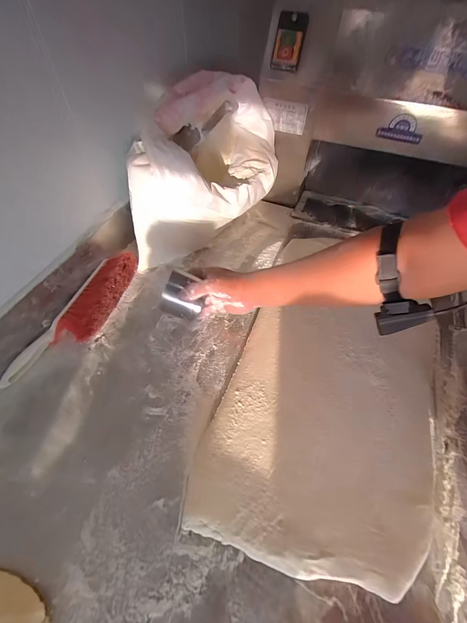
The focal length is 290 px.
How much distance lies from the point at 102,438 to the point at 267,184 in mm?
590

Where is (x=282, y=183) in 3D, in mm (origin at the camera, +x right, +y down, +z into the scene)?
(175, -457, 1032)

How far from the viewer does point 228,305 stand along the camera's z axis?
1.688ft

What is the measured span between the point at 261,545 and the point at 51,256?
1033 millimetres

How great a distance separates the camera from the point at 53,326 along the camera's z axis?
1.808ft

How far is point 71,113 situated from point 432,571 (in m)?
1.123

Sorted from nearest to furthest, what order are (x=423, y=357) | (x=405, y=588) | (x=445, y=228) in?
1. (x=445, y=228)
2. (x=405, y=588)
3. (x=423, y=357)

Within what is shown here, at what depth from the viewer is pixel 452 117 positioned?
0.598m

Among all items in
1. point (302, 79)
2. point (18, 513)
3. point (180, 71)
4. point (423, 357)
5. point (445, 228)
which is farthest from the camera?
point (180, 71)

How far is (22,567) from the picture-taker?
0.368 m

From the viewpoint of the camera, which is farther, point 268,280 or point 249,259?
point 249,259

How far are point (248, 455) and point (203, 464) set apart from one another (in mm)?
68

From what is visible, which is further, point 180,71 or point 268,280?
point 180,71

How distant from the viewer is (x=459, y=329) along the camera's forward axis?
60.2 cm

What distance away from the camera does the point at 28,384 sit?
507 millimetres

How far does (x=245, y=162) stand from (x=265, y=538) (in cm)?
69.7

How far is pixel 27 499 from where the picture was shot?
41.3 centimetres

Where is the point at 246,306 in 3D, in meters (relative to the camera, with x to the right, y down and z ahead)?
(0.023, -0.008, 0.498)

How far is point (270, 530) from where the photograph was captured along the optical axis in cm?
37.3

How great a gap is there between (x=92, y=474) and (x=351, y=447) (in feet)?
1.273

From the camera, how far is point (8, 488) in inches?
16.53

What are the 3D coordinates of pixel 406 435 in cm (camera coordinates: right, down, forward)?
(27.0, 19.4, 45.1)
